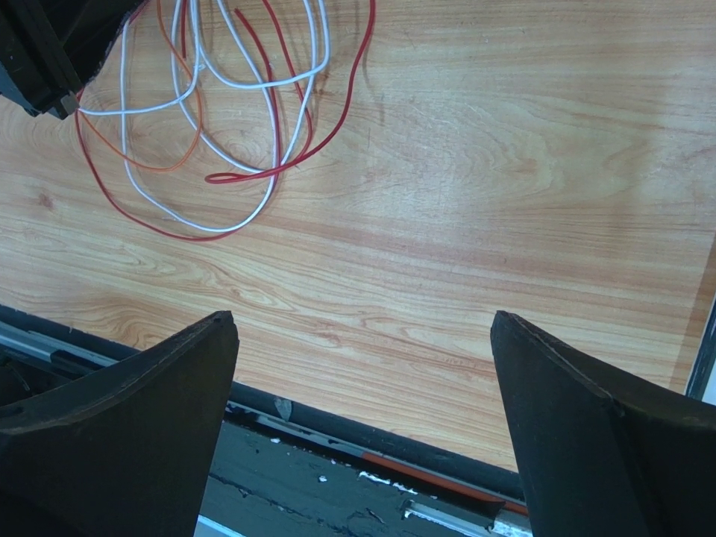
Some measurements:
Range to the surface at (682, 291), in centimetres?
The surface at (682, 291) lies at roughly 20.0 cm from the camera.
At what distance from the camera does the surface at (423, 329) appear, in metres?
Seen from the camera, the surface at (423, 329) lies at a depth of 0.264 m.
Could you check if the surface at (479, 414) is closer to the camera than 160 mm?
No
